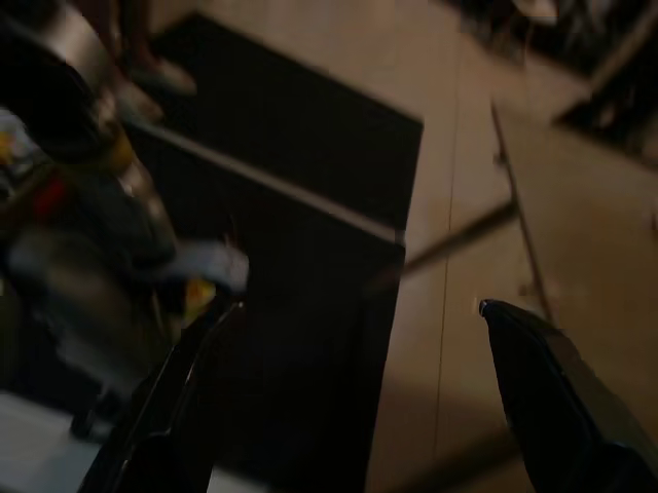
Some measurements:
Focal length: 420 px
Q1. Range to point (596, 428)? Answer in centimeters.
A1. approximately 6.5 centimeters

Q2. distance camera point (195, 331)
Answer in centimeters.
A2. approximately 9.0 centimeters

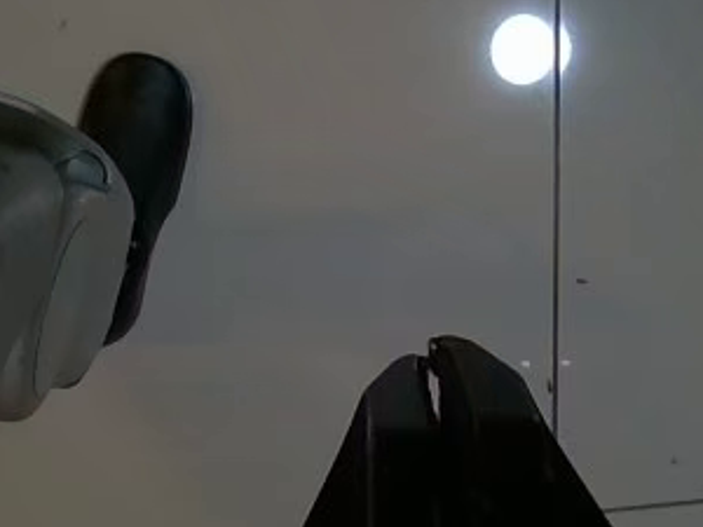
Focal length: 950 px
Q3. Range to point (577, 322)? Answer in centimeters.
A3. approximately 69.7 centimeters

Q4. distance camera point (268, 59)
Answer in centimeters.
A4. approximately 62.6 centimeters

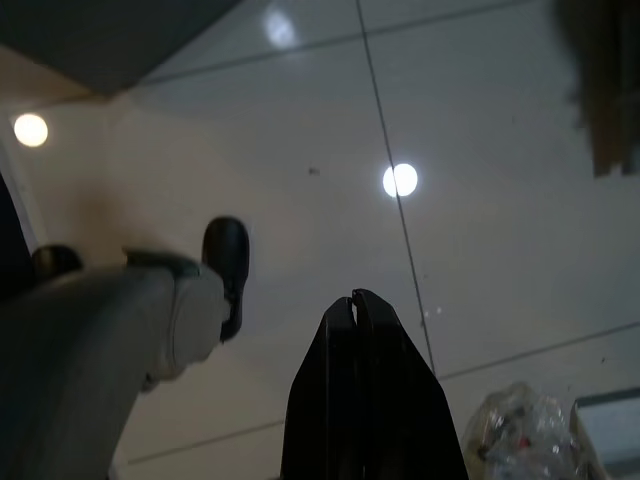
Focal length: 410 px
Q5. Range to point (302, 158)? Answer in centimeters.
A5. approximately 63.7 centimeters

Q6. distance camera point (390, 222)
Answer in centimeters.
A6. approximately 66.0 centimeters

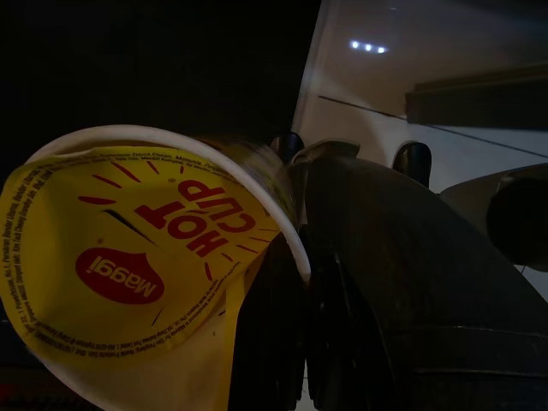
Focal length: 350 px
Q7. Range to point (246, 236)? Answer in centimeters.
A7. approximately 14.0 centimeters

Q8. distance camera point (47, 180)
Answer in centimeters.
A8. approximately 8.5 centimeters

